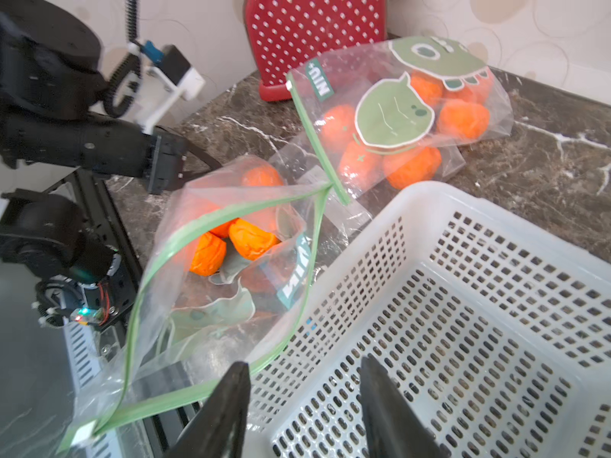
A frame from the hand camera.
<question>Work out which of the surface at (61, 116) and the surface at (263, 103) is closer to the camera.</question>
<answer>the surface at (61, 116)</answer>
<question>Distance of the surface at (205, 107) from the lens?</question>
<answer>61.3 cm</answer>
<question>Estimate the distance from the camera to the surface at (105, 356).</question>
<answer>35.5 cm</answer>
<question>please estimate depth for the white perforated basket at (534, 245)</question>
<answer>22.4 cm</answer>
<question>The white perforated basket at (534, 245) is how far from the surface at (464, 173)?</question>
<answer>19.7 cm</answer>
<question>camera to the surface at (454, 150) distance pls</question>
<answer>34.5 cm</answer>
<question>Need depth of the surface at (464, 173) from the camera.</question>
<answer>39.3 cm</answer>
